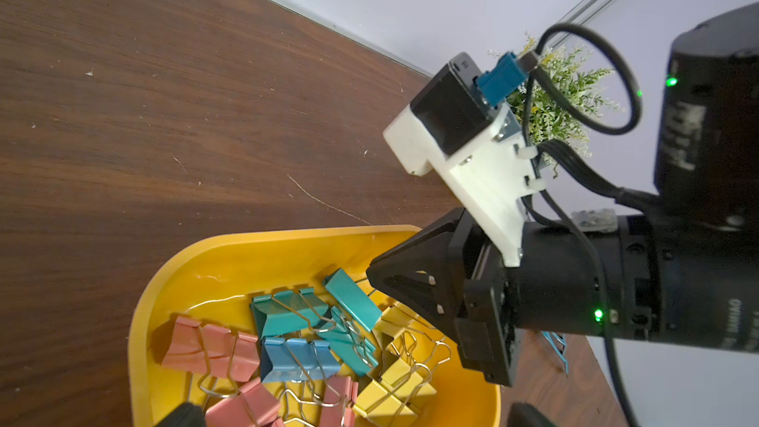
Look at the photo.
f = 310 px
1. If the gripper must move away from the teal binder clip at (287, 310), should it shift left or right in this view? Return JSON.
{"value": "right"}
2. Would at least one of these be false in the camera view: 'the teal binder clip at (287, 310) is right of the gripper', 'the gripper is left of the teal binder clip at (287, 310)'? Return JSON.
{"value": "yes"}
